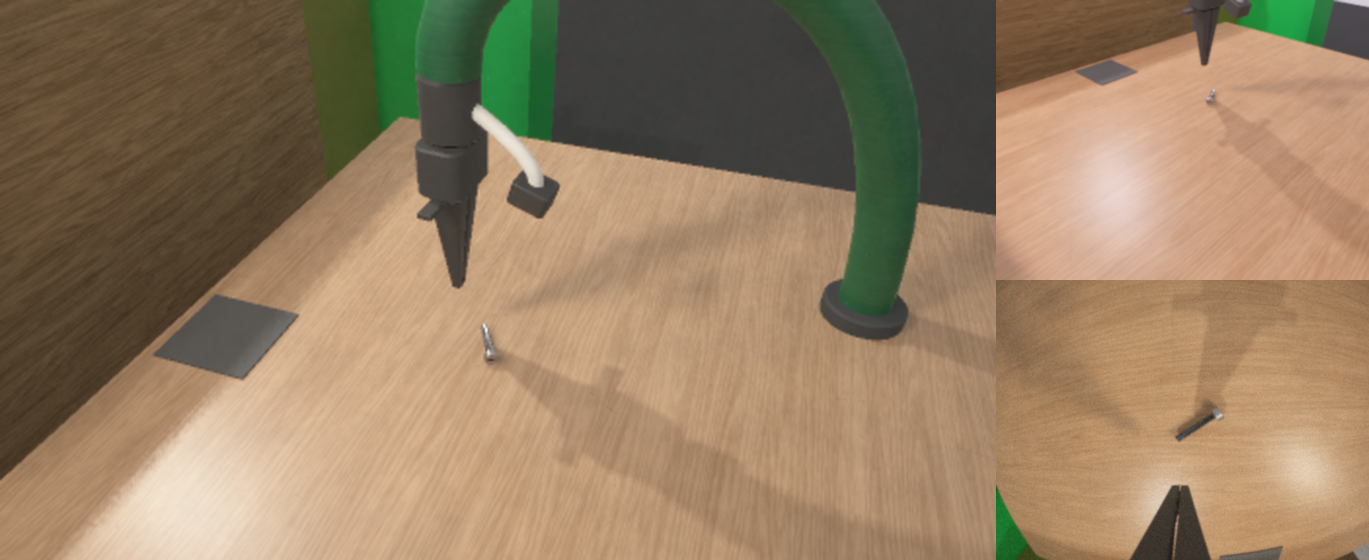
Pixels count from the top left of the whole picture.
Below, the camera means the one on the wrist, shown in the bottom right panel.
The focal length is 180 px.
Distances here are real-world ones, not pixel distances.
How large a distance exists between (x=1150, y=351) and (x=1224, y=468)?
0.152 meters

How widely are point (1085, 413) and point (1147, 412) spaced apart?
80mm

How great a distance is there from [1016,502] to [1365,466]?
687mm

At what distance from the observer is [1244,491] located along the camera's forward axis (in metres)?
0.203

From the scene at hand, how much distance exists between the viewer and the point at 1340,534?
0.208m

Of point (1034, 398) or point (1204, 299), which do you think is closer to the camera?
point (1204, 299)

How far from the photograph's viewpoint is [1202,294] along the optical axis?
0.164 meters

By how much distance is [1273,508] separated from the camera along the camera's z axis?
0.205 m

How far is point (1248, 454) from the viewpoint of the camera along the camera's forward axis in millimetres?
193

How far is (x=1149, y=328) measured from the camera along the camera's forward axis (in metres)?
0.176

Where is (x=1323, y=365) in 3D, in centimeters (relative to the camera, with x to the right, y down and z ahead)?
(16.3, -7.0, 16.5)

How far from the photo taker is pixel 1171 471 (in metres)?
0.205

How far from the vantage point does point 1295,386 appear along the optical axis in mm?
174

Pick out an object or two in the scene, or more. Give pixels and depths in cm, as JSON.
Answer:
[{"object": "bolt", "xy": [1200, 424], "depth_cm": 18.0}]

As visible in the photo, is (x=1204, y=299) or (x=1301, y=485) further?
(x=1301, y=485)

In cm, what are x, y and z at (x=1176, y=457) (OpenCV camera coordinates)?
(-0.7, 4.2, 20.1)

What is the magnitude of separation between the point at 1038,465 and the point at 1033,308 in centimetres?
24.8
